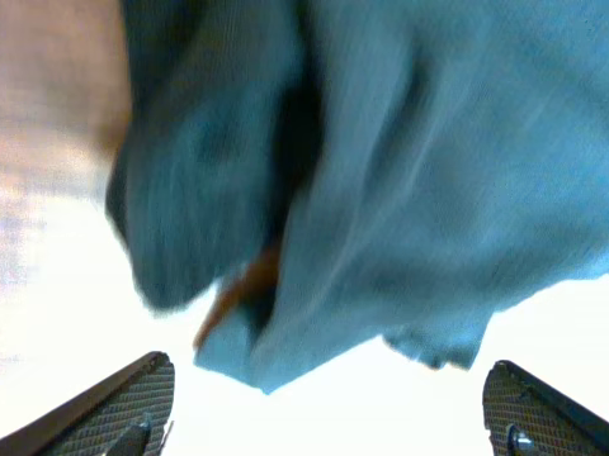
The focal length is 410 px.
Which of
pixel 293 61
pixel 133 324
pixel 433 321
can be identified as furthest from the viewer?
pixel 433 321

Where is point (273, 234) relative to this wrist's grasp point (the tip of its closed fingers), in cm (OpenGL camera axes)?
(-1.5, 3.2, -2.9)

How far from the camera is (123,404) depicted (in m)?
0.075

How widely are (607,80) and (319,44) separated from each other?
89mm

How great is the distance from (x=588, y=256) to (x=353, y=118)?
0.362 feet

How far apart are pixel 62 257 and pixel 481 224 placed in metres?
0.126

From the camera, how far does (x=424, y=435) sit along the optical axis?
0.205 meters

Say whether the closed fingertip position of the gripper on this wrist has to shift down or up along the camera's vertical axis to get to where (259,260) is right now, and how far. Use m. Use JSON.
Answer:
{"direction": "up", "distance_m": 0.024}

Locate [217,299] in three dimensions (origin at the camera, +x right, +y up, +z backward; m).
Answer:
(-0.027, -0.023, -0.133)

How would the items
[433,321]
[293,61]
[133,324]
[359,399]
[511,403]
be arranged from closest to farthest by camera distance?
[511,403] < [293,61] < [133,324] < [433,321] < [359,399]

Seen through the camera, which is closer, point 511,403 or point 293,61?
point 511,403

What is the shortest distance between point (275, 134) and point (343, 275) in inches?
2.08

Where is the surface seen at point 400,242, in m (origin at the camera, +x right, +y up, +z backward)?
(0.032, -0.005, -0.135)

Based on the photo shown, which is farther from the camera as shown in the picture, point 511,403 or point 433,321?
point 433,321

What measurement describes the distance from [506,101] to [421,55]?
3.2 centimetres

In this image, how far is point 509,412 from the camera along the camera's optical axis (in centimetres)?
7.9

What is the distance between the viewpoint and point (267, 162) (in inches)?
4.44

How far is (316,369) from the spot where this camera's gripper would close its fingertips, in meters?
0.068

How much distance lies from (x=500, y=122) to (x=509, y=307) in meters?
0.080

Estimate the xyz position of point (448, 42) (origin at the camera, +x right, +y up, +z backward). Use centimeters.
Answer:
(3.7, 4.7, -10.2)

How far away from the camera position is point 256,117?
106 mm

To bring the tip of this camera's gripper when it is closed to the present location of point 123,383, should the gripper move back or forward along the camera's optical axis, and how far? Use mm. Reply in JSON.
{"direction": "back", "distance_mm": 18}

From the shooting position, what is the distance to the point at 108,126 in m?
0.099

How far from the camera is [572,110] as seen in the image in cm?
12.0

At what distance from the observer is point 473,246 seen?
13.9 cm

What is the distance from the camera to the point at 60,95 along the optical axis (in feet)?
0.307
